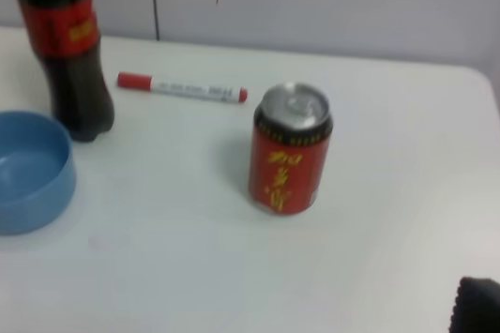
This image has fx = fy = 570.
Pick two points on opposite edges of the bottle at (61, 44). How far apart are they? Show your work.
Actual span ≈ 5.8 cm
Endpoints: (34, 53), (98, 33)
Span in pixels = sqrt((98 - 34)^2 + (53 - 33)^2) = 67 px
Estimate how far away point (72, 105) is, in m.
0.55
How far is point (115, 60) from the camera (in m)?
0.68
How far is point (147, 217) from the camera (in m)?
0.53
